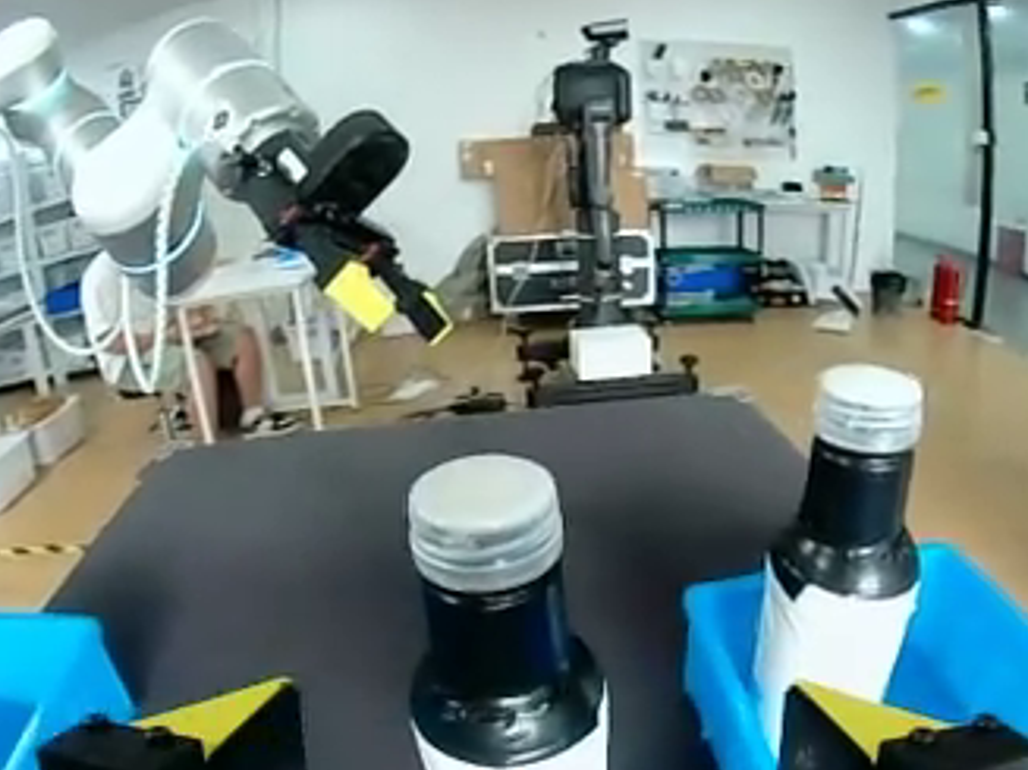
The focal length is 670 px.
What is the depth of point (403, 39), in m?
3.518
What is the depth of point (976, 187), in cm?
345.5
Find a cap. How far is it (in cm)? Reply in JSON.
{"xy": [485, 510], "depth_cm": 16.1}
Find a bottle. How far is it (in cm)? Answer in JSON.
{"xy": [504, 686], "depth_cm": 17.5}
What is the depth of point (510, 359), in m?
3.380
